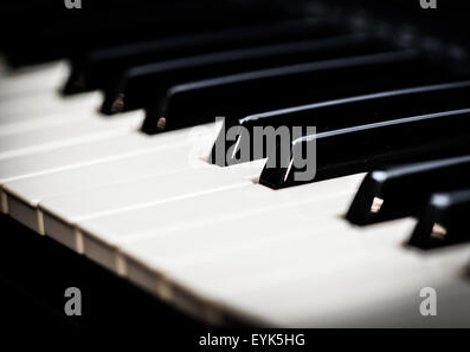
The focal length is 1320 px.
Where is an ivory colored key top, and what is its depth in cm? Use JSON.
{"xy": [243, 247], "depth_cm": 23.4}
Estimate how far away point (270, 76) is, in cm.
32.2
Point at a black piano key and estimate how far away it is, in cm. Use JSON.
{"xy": [284, 88], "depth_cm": 32.2}
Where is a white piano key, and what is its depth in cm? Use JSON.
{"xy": [200, 215], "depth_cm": 25.0}
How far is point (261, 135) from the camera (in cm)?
28.4
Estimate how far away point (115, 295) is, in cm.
25.8
